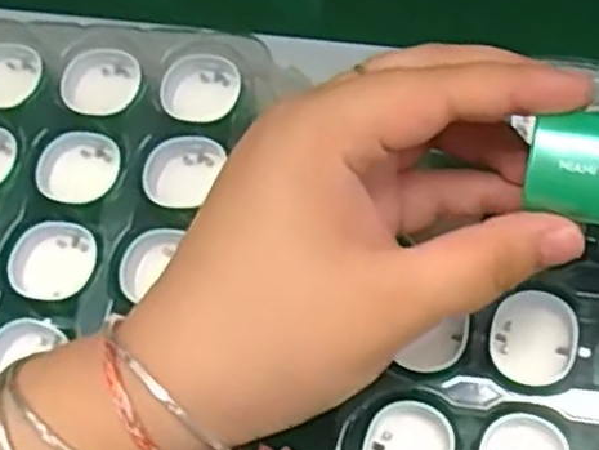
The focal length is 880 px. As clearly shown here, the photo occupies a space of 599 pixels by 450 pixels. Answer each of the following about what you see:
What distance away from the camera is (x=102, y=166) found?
34.5 centimetres

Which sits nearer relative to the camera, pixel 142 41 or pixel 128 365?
pixel 128 365

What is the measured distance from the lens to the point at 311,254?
21.9 centimetres

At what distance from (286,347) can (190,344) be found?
24 millimetres

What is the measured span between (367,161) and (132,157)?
12.5 centimetres

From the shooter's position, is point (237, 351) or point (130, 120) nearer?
point (237, 351)

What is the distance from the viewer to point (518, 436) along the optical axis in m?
0.282

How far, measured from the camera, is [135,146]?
32.4cm

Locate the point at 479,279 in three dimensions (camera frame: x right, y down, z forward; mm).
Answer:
(47, 14, 225)

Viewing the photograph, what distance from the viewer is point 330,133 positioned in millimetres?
221

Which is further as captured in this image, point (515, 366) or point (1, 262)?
point (1, 262)

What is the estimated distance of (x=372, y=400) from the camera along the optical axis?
0.277 metres

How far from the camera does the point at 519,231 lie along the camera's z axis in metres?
0.226

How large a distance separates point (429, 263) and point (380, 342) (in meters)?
0.024

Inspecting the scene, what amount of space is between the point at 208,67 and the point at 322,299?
15.2 centimetres

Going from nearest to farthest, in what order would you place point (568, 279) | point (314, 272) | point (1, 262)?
1. point (314, 272)
2. point (568, 279)
3. point (1, 262)

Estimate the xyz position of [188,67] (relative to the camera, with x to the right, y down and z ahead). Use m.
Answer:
(-0.042, -0.061, 0.341)

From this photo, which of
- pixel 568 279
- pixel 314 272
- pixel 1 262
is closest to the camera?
pixel 314 272

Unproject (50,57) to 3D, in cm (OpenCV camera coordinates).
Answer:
(-9.5, -6.5, 35.0)

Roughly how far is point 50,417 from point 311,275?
7.5 centimetres

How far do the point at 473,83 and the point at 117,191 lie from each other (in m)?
0.148

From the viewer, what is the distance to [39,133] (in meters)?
0.334

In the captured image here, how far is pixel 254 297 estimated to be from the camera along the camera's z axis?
0.728 ft
